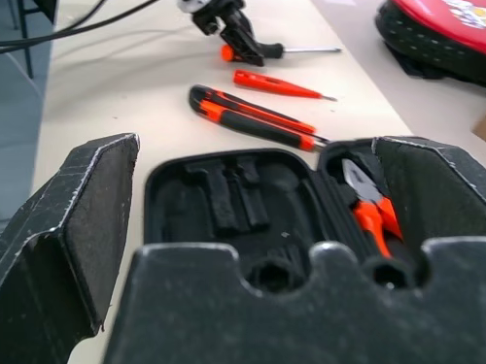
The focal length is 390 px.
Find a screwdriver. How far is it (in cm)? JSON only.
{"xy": [243, 78], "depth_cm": 43.7}
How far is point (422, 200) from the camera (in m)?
0.080
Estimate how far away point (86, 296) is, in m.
0.064
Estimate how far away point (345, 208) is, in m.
0.308
